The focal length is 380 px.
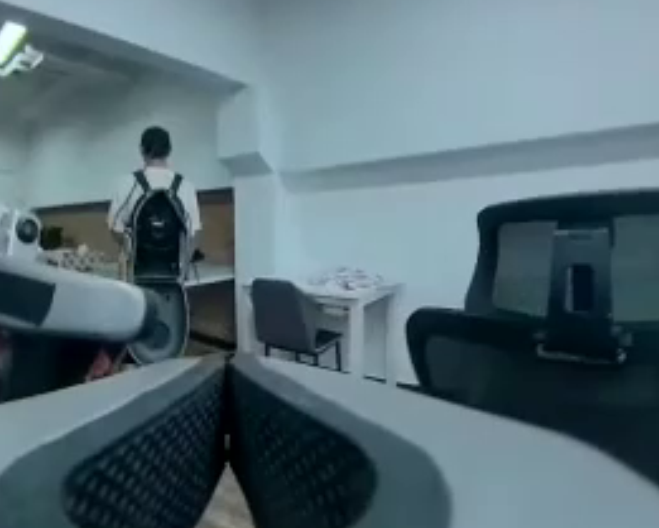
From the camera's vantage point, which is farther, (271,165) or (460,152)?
(271,165)

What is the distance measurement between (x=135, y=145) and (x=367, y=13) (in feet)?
8.97

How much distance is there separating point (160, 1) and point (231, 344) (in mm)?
2620

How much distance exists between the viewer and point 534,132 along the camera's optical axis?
1.81 m

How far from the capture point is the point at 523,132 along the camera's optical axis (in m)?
1.83

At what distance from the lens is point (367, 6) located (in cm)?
208.1

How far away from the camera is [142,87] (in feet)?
11.03

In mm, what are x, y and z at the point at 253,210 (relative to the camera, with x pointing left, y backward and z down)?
(547, -2747, -378)

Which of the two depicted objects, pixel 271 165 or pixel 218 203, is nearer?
pixel 271 165

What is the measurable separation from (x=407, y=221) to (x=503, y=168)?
2.051 feet

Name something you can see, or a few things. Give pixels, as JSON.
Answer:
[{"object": "person", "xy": [152, 203]}, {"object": "chair", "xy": [617, 327]}]

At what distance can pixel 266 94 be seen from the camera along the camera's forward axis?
8.220ft

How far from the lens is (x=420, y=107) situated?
2.06 metres

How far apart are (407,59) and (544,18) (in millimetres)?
777

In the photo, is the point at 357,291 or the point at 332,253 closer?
the point at 357,291

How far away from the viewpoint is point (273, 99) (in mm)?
2531

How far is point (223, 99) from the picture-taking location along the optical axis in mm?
2575

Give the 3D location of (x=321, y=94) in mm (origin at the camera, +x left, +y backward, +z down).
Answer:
(18, -2347, -1095)
